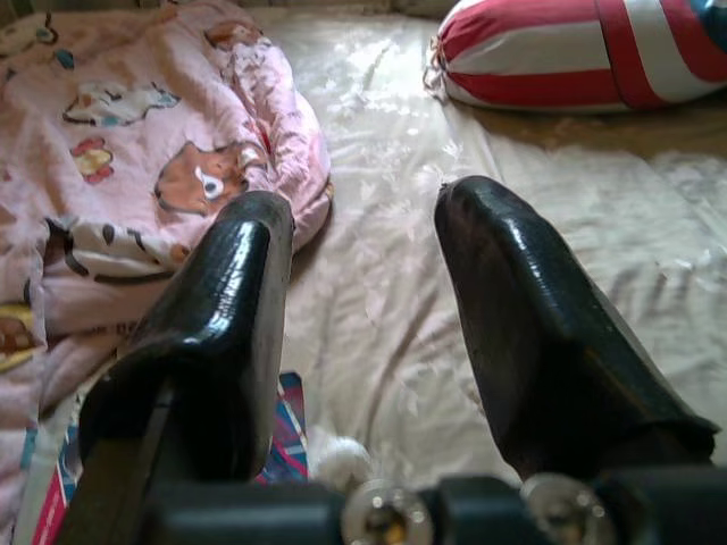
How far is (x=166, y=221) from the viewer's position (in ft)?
1.958

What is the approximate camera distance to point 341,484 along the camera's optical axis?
0.381m

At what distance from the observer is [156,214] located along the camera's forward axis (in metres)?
0.616

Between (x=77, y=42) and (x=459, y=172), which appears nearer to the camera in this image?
(x=459, y=172)

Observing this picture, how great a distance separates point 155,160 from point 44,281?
0.312m

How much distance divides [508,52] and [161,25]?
738mm

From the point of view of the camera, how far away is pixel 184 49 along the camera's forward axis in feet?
3.084

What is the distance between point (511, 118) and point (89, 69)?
851 mm

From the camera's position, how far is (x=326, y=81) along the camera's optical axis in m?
0.949

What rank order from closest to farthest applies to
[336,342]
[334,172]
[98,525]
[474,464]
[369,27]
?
[98,525]
[474,464]
[336,342]
[334,172]
[369,27]

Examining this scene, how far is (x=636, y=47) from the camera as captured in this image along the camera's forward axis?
76.1 centimetres

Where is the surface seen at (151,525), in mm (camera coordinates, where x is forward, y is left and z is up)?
(51, 23, -28)

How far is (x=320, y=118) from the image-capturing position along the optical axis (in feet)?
2.738

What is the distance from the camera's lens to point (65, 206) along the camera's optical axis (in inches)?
23.72

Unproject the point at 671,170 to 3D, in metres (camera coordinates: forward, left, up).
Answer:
(0.736, -0.504, 0.162)

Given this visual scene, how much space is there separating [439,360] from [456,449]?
94 millimetres

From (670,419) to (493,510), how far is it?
0.030m

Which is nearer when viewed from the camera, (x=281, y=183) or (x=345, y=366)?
(x=345, y=366)

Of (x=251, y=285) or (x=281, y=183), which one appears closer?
(x=251, y=285)

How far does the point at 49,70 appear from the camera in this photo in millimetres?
907

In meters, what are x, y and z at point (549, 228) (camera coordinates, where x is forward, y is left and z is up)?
(0.072, -0.030, 0.007)

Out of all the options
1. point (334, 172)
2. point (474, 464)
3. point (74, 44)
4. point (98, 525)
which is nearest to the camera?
point (98, 525)

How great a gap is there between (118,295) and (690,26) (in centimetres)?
94.7
